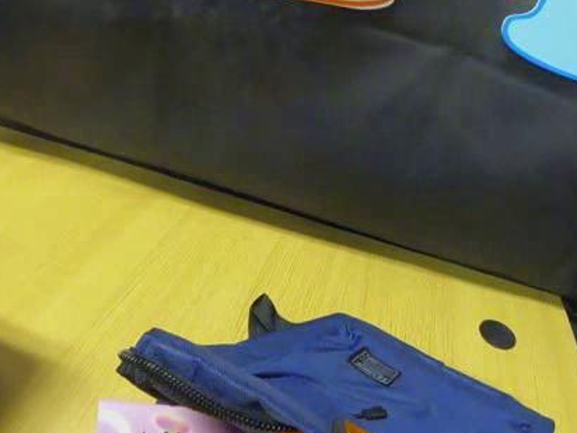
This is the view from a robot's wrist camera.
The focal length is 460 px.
As the crow flies, point 252,390 to the worktop seen at 90,244 is 416 mm.
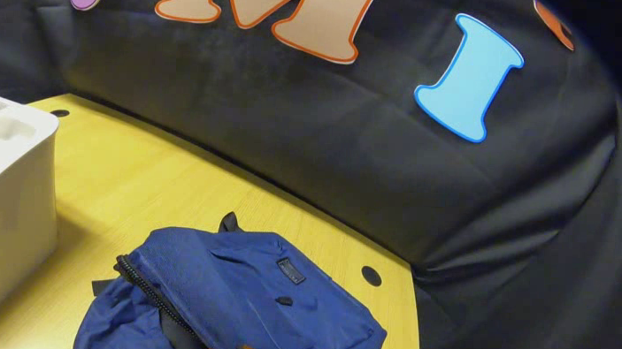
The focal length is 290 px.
As the crow flies, point 407,166 to point 377,204 is 117 mm.
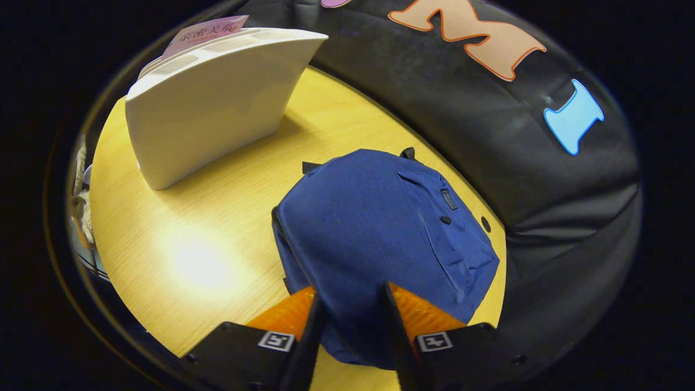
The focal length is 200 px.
As the crow flies, the yellow table seen at 200,245 to the blue schoolbag seen at 387,227 is 189 mm.
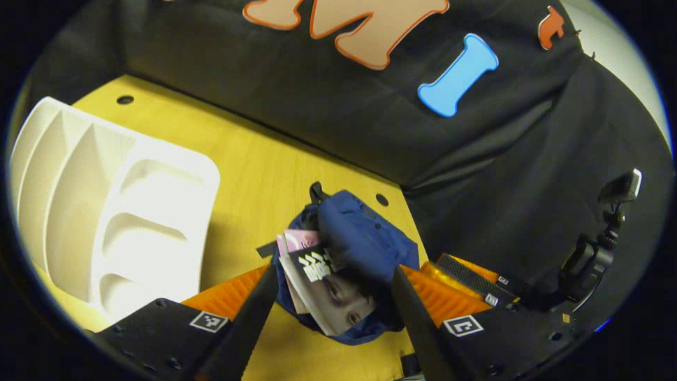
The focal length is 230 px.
As the crow flies, point 396,178 to point 288,96 is 491 mm.
